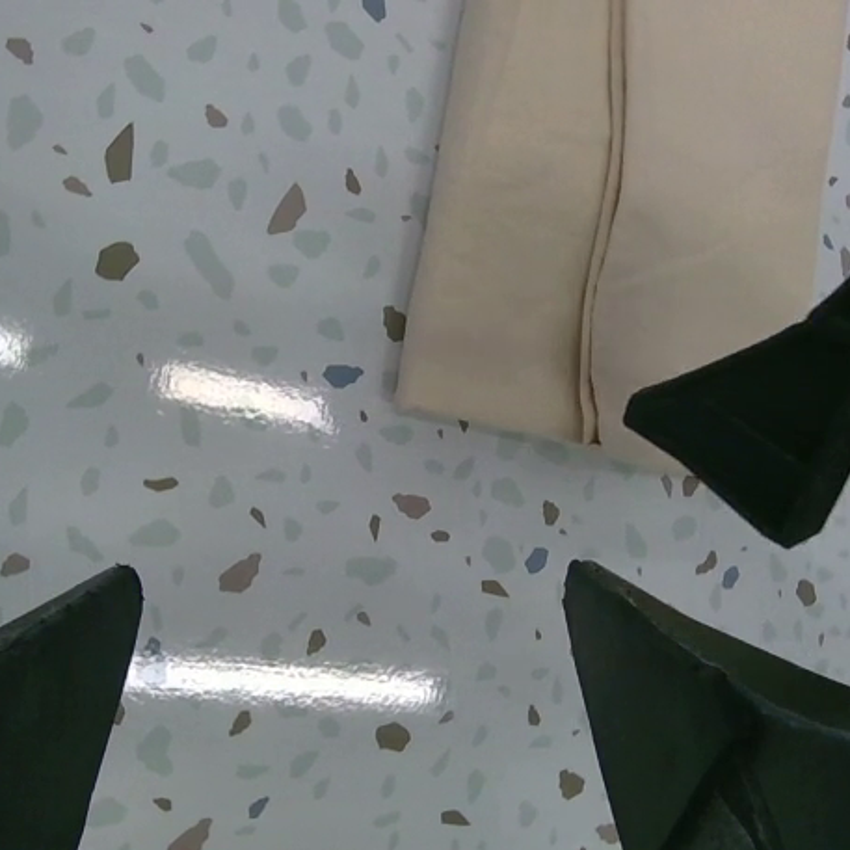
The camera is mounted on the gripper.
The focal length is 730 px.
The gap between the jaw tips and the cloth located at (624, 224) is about 28 centimeters.
